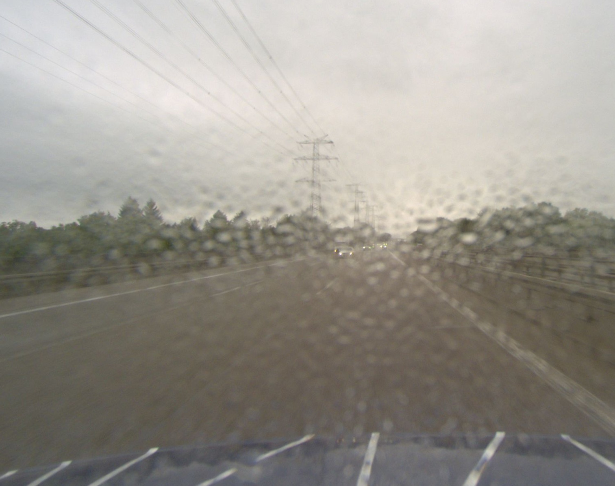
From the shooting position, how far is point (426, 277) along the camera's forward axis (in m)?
17.0

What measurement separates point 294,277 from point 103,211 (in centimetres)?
6925

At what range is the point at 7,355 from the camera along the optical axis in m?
7.34

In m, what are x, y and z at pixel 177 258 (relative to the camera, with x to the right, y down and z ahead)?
(-9.37, 1.20, 30.44)

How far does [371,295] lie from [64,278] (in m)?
14.6

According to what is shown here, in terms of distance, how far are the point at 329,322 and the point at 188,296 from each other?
7.87 meters

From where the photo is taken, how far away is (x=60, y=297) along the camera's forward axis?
16259 millimetres

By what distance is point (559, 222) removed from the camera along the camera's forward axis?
62.2 metres

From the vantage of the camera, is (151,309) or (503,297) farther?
(151,309)

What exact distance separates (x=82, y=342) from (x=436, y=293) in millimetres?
9172

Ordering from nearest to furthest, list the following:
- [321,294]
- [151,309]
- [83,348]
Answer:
1. [83,348]
2. [151,309]
3. [321,294]

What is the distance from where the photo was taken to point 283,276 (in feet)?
70.0

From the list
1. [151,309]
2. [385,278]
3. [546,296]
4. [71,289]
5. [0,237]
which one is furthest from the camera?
[0,237]

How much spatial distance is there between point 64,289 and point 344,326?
606 inches

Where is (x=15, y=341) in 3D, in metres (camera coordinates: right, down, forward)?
(-5.53, 1.94, 8.46)

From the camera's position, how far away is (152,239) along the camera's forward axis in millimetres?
68834

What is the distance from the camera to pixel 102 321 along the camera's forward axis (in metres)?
10.3

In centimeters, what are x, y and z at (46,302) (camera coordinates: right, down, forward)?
(-862, 208, 1464)

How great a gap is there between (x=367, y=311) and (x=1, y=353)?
698cm

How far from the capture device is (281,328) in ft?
25.9

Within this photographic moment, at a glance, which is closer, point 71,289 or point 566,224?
point 71,289

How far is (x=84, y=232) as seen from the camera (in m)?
62.6

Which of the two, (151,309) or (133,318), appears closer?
(133,318)
